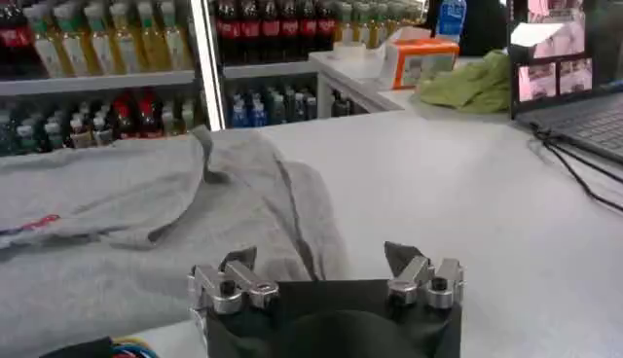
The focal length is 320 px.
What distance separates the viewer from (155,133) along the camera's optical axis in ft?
3.841

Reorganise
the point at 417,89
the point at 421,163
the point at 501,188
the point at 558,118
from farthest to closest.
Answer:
the point at 417,89, the point at 558,118, the point at 421,163, the point at 501,188

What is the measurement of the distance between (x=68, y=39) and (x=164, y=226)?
40.78 inches

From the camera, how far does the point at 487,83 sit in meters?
0.583

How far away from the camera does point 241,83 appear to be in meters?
1.374

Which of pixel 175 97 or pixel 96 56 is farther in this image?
pixel 175 97

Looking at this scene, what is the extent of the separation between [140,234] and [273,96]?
3.514 ft

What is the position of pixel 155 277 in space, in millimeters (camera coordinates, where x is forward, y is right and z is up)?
(246, -123, -71)

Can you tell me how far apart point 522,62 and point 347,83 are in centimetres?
38.8

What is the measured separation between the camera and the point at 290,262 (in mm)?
263

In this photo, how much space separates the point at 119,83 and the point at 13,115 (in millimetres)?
417

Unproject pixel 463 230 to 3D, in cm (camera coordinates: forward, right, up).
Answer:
(30.5, 14.1, -4.3)

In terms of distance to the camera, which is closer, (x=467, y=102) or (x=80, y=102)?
(x=467, y=102)

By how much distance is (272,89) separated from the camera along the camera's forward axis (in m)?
1.343

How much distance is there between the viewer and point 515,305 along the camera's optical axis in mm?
233

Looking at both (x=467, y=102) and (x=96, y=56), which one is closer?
(x=467, y=102)

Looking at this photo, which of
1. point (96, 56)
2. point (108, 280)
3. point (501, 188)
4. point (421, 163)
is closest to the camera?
point (108, 280)

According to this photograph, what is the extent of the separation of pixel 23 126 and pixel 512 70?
4.564 ft

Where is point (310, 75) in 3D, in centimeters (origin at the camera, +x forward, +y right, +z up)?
(143.3, -2.4, 48.7)

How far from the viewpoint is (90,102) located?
1241 mm

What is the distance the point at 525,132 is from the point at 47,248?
627mm

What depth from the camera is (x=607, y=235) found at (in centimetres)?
30.0

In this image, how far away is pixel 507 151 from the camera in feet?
1.477
